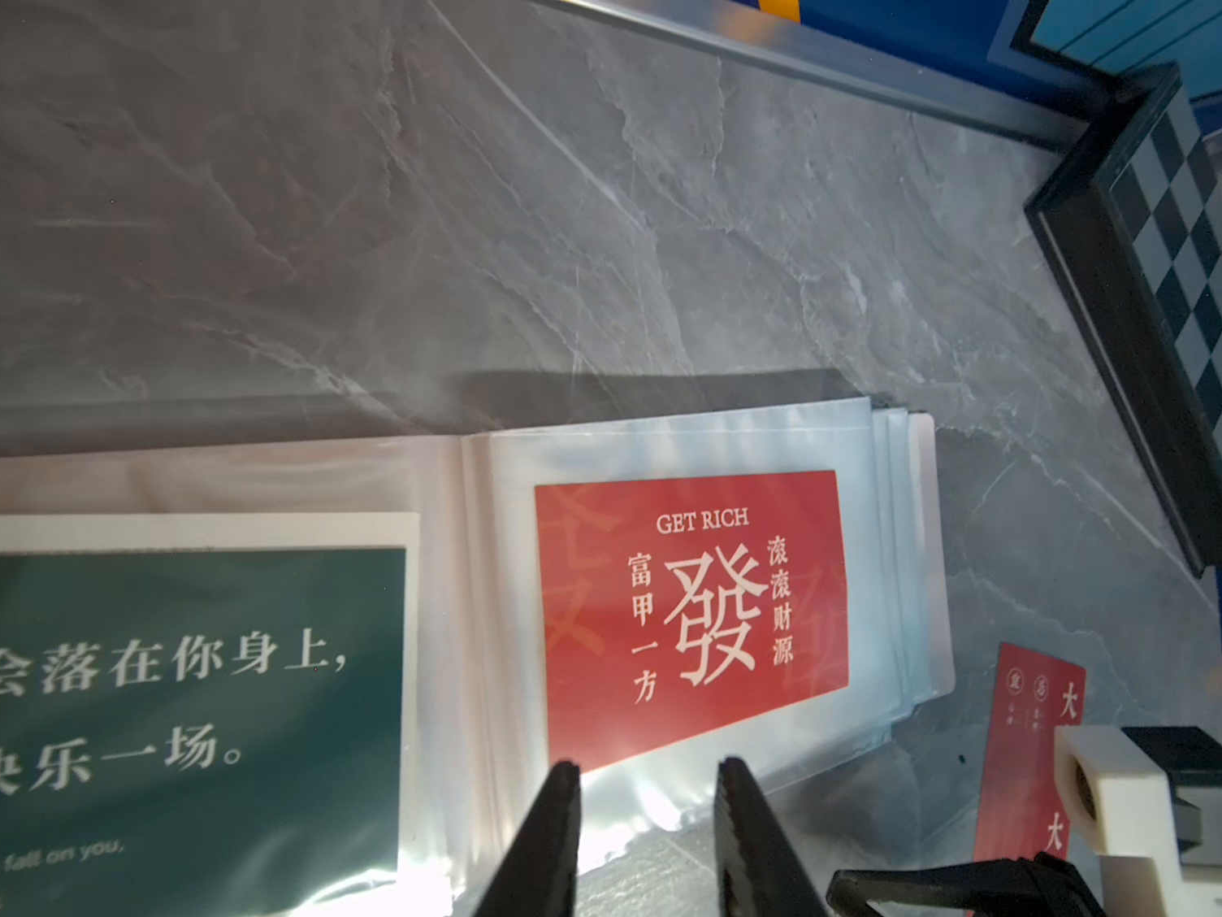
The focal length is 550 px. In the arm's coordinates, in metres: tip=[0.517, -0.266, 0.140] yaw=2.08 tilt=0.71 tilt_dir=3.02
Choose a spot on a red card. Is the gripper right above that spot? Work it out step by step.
Red card: pixel (695, 587)
Going straight down, the gripper lands at: (523, 665)
Gap right in the image ≈ 0.066 m
Gap up in the image ≈ 0.020 m
Image right, in the arm's axes = (cos(yaw), sin(yaw)) = (cos(2.08), sin(2.08)) = (-0.487, 0.873)
Image up, in the arm's axes = (-sin(yaw), cos(yaw)) = (-0.873, -0.487)
Move = gap right * image right + gap up * image up = 0.066 * (-0.487, 0.873) + 0.020 * (-0.873, -0.487) = (-0.050, 0.048) m
Goal = tip + move = (0.517, -0.266) + (-0.050, 0.048) = (0.467, -0.218) m
Distance to move = sqrt((-0.050)^2 + 0.048^2) = 0.069 m
Lined up (within 0.02 m)? 0.069 >= 0.02, so no
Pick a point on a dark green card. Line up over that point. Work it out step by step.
Dark green card: pixel (147, 709)
Going straight down, the gripper lands at: (523, 665)
Gap right in the image ≈ -0.097 m
Gap up in the image ≈ -0.001 m
Image right, in the arm's axes = (cos(yaw), sin(yaw)) = (cos(2.08), sin(2.08)) = (-0.487, 0.873)
Image up, in the arm's axes = (-sin(yaw), cos(yaw)) = (-0.873, -0.487)
Move = gap right * image right + gap up * image up = -0.097 * (-0.487, 0.873) + (-0.001) * (-0.873, -0.487) = (0.048, -0.084) m
Goal = tip + move = (0.517, -0.266) + (0.048, -0.084) = (0.565, -0.350) m
Distance to move = sqrt(0.048^2 + (-0.084)^2) = 0.097 m
Lined up already (within 0.02 m)? 0.097 >= 0.02, so no
